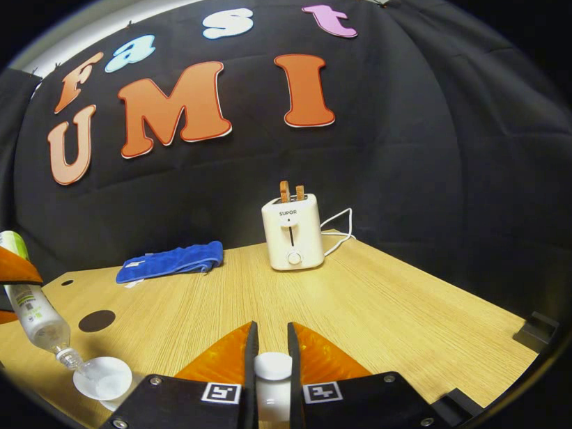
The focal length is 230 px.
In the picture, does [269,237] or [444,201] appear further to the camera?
[444,201]

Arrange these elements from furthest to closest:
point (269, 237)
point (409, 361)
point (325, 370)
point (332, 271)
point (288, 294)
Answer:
point (269, 237)
point (332, 271)
point (288, 294)
point (409, 361)
point (325, 370)

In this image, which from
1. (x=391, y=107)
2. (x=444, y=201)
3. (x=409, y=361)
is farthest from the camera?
(x=391, y=107)

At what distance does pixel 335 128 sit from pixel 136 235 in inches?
31.46

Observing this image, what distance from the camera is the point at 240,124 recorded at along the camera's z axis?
61.1 cm

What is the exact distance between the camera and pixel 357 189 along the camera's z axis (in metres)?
0.754

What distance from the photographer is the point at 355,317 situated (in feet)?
0.902

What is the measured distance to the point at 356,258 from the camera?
0.502m

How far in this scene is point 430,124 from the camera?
550 millimetres

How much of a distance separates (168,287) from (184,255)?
15.1 centimetres

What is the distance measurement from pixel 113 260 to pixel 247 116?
0.764 metres

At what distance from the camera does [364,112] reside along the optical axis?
2.207 feet

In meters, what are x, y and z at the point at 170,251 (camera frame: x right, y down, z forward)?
(-0.384, 0.138, 0.647)

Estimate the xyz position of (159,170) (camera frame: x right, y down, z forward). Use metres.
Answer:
(-0.395, -0.163, 0.596)

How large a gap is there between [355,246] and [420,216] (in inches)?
11.05

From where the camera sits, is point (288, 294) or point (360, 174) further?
point (360, 174)

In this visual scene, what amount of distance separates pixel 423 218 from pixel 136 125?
100.0 centimetres

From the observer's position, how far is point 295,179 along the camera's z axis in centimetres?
70.2

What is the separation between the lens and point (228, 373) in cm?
7.6

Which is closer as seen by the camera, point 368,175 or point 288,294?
point 288,294

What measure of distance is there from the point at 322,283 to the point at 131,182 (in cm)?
66.5

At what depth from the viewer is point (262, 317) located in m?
0.311

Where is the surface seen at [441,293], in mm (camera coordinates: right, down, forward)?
(264, 141, 275)
